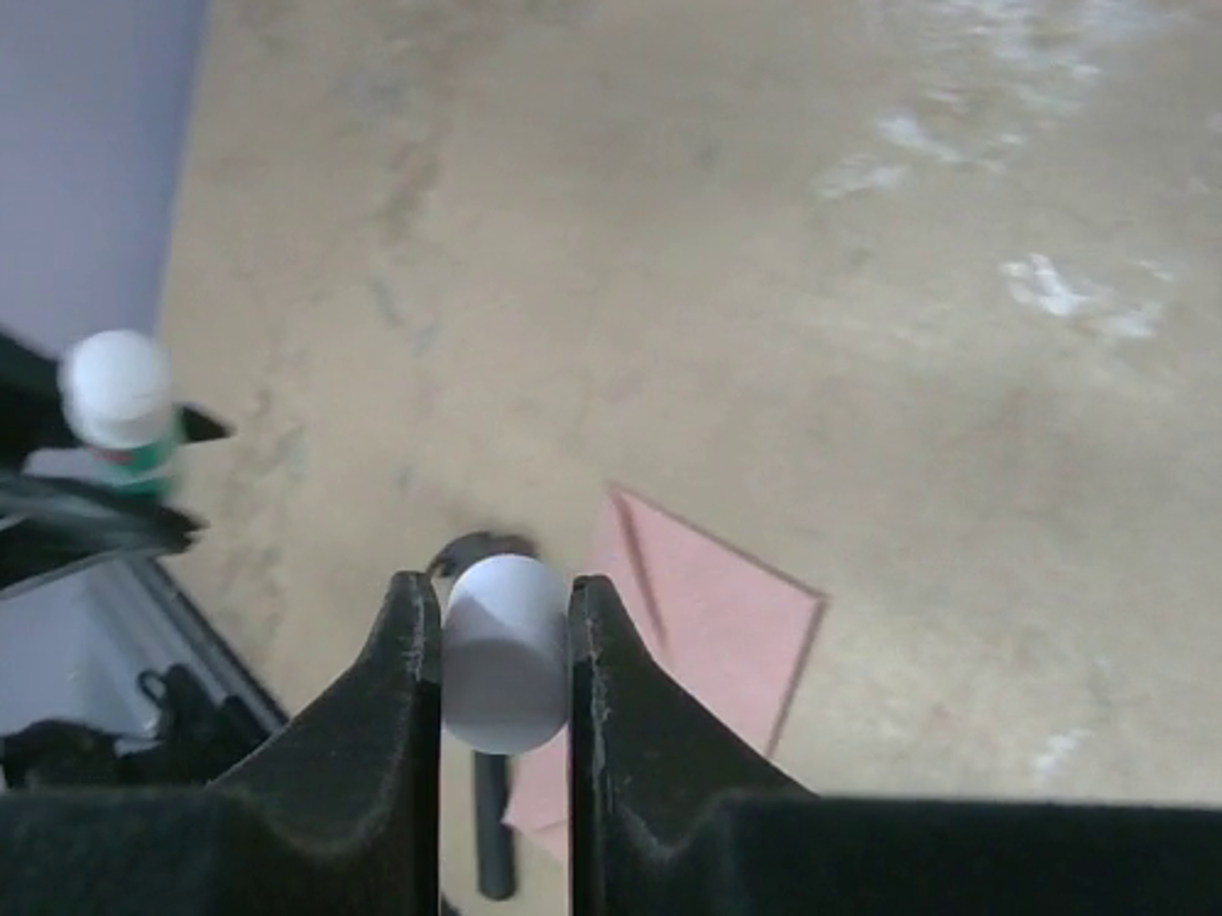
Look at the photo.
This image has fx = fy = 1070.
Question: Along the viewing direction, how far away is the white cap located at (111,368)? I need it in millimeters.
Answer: 197

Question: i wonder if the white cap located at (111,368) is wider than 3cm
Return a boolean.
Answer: False

